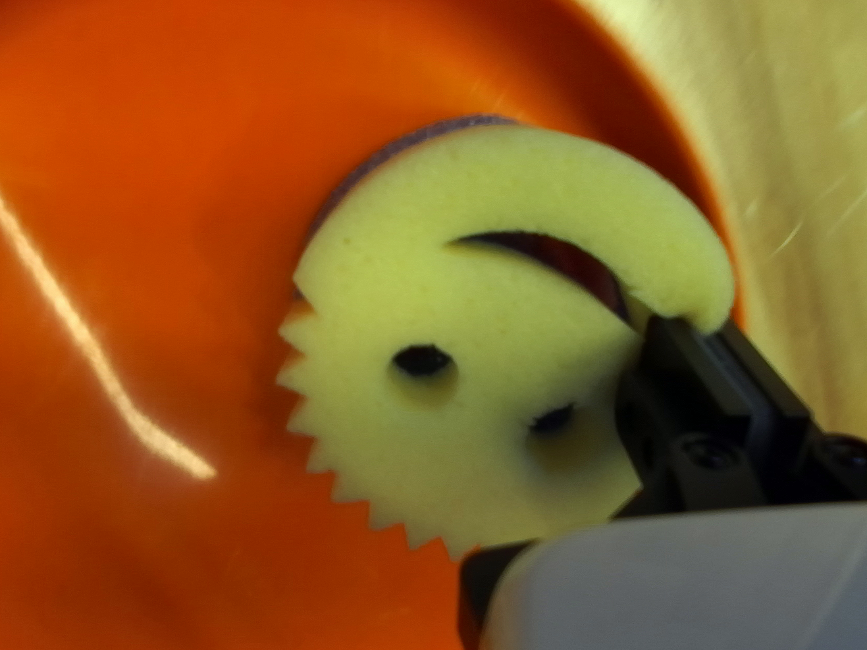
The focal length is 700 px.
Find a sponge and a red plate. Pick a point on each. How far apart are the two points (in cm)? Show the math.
Sponge: at (499, 330), depth: about 14.8 cm
Red plate: at (38, 157), depth: about 16.0 cm
Gap across the image: about 11.1 cm
Depth gap = 16.0 - 14.8 = 1.2 cm
Total distance = sqrt(gap across the image^2 + depth gap^2) = sqrt(11.1^2 + 1.2^2) = 11.2 cm
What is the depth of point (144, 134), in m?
0.16
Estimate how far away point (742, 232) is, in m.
0.20
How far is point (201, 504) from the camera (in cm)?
19.9
